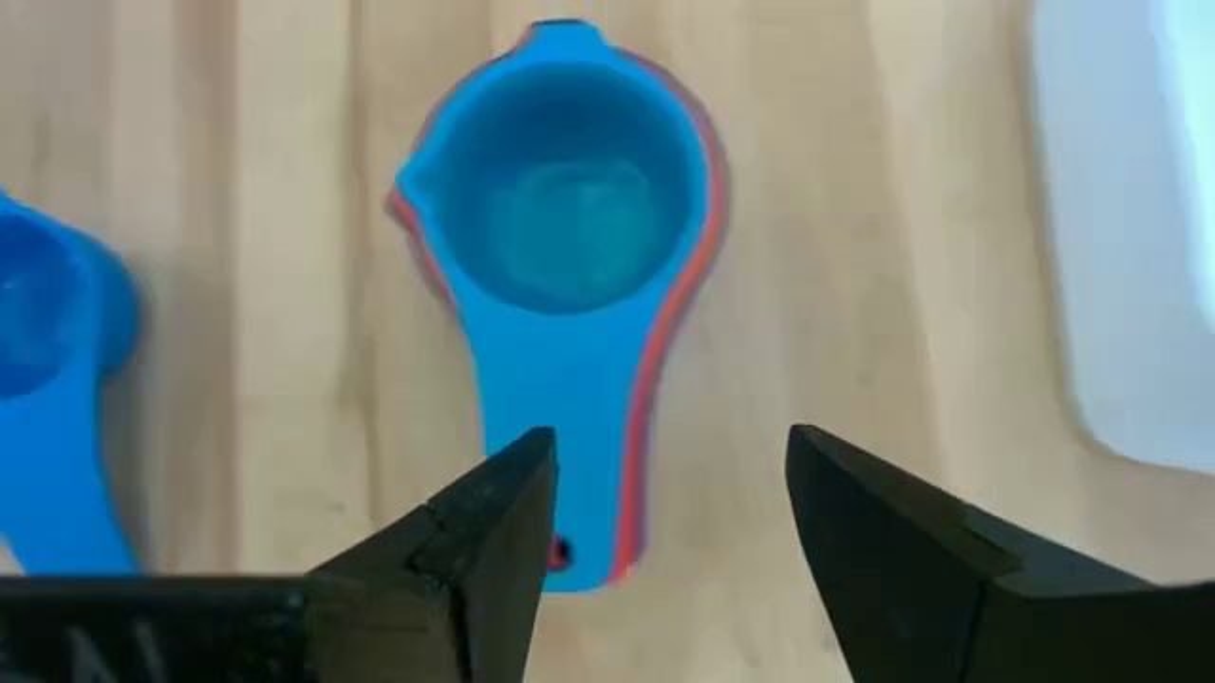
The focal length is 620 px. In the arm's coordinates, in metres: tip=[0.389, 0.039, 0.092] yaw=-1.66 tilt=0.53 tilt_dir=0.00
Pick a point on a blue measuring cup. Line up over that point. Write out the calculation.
Blue measuring cup: at (559, 198)
Where the gripper would land: (658, 451)
Error right in the image ≈ -0.031 m
Error up in the image ≈ 0.082 m
Image right, in the arm's axes = (cos(yaw), sin(yaw)) = (cos(-1.66), sin(-1.66)) = (-0.089, -0.996)
Image up, in the arm's axes = (-sin(yaw), cos(yaw)) = (0.996, -0.089)
Move = error right × image right + error up × image up = -0.031 × (-0.089, -0.996) + 0.082 × (0.996, -0.089) = (0.084, 0.024) m
Goal = tip + move = (0.389, 0.039) + (0.084, 0.024) = (0.473, 0.063) m
Length of the move = √(0.084² + 0.024²) = 0.087 m
Lined up before the move (within 0.02 m)? 0.087 ≥ 0.02, so no
